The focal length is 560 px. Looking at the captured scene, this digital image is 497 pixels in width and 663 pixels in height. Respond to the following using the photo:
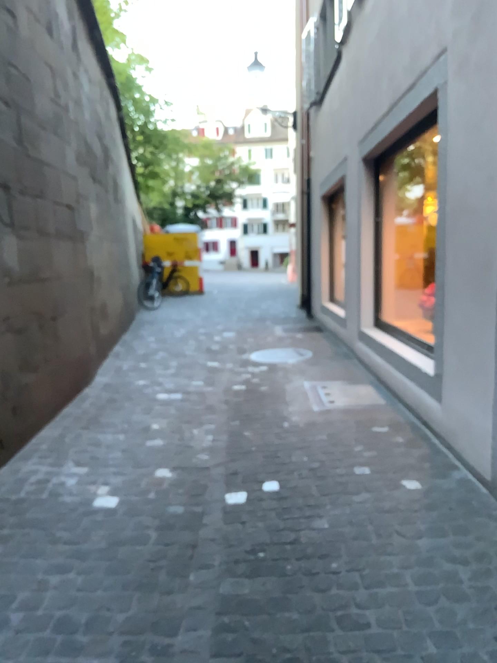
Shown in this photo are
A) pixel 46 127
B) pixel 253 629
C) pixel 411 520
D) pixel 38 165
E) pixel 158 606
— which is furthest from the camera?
pixel 46 127

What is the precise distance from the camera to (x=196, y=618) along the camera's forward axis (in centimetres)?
189

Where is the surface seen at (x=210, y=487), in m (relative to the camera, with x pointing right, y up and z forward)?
(-0.20, -0.84, 2.90)

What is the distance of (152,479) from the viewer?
2998 millimetres

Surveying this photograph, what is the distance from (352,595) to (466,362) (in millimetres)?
1420

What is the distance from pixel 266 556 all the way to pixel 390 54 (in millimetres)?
3632

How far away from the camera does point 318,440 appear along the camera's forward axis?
3475 mm

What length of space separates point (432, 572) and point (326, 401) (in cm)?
227

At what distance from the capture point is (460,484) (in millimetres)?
2717

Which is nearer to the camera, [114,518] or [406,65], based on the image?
[114,518]

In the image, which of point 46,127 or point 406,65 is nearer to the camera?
point 406,65

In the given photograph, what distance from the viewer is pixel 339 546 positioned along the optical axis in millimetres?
2264

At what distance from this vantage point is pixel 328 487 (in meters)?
2.81

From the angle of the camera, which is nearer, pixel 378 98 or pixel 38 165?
pixel 38 165

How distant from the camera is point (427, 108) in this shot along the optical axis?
351 centimetres

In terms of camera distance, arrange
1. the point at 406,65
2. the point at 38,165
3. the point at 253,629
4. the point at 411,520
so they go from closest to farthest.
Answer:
the point at 253,629 < the point at 411,520 < the point at 406,65 < the point at 38,165

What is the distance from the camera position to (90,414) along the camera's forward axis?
13.3 ft

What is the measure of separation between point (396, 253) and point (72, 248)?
2760 mm

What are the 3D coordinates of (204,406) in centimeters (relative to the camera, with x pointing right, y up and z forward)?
(-33, -63, 432)

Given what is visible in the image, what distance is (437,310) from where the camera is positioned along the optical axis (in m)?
3.14

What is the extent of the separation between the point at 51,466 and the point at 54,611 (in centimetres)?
130

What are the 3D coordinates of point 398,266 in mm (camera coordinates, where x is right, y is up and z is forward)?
(1252, 476, 4641)

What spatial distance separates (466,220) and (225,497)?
1.84 meters
